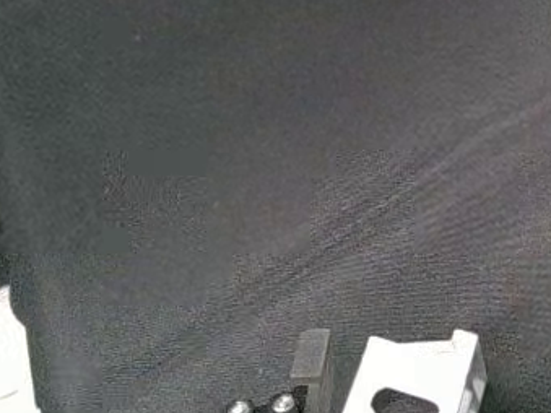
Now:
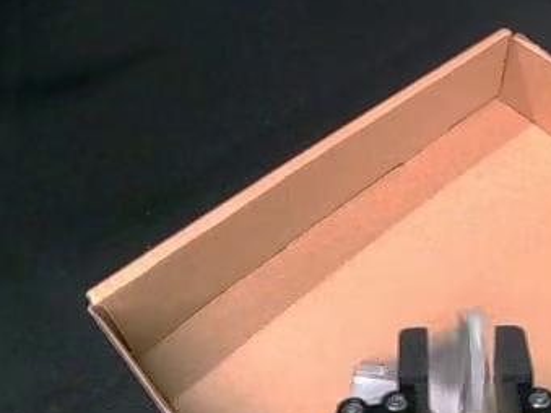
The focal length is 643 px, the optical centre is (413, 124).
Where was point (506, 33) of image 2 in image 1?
out of view
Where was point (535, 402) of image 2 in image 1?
on the gripper
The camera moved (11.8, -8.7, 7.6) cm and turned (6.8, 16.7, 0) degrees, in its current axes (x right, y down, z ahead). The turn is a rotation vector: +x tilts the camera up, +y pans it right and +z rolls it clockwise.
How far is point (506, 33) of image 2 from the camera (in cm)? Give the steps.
Same point in image 1: out of view, so can't triangulate
Depth: about 29.0 cm
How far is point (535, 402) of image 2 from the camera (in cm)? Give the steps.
Same point in image 1: it moves with the camera, so can't triangulate
Depth: about 13.8 cm
